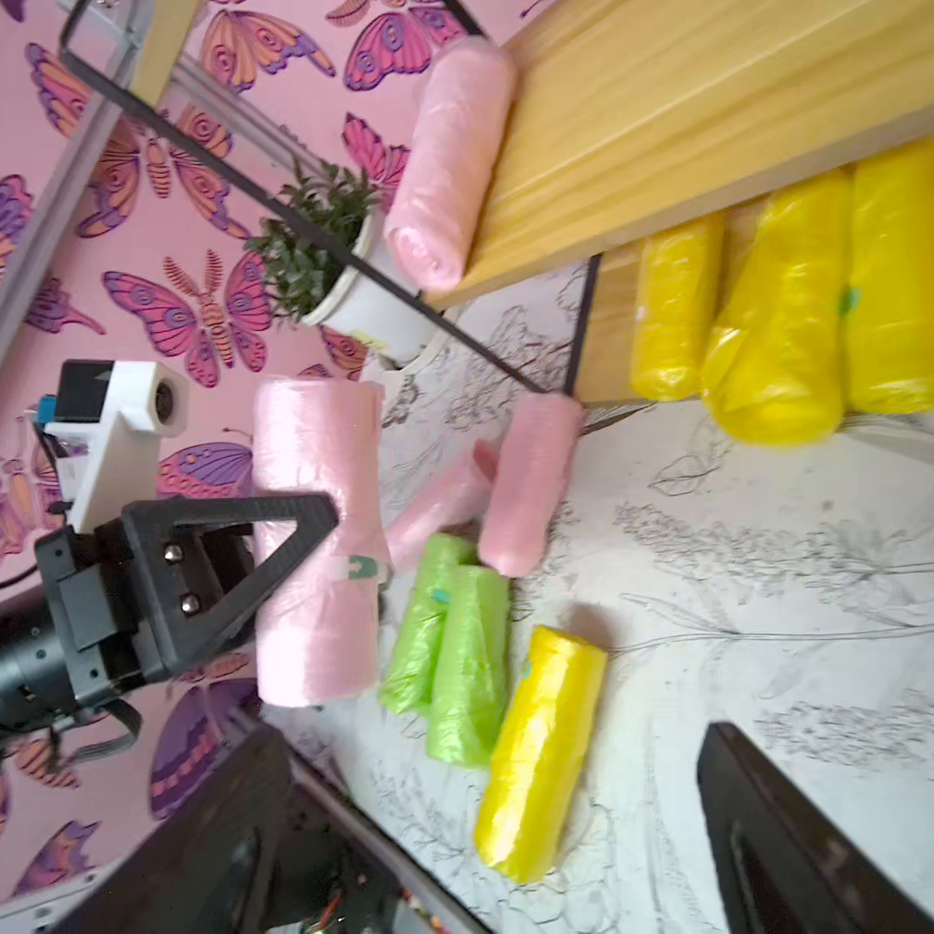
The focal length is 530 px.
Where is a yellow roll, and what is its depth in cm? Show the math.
Location: (547, 725)
Opposite edges: (496, 744), (580, 769)
Size in pixels = sqrt((580 - 496)^2 + (769 - 744)^2) = 88 px
True size: about 5.5 cm
Depth = focal length * true size / size in pixels = 530 * 5.5 / 88 = 33.1 cm
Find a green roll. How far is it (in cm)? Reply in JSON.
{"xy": [412, 663], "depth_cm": 43.5}
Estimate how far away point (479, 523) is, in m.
0.499
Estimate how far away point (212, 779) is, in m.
0.081
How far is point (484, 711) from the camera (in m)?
0.387
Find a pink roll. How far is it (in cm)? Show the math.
Location: (469, 89)
Opposite edges: (411, 151), (491, 174)
Size in pixels = sqrt((491 - 411)^2 + (174 - 151)^2) = 83 px
True size: about 4.8 cm
Depth = focal length * true size / size in pixels = 530 * 4.8 / 83 = 30.7 cm
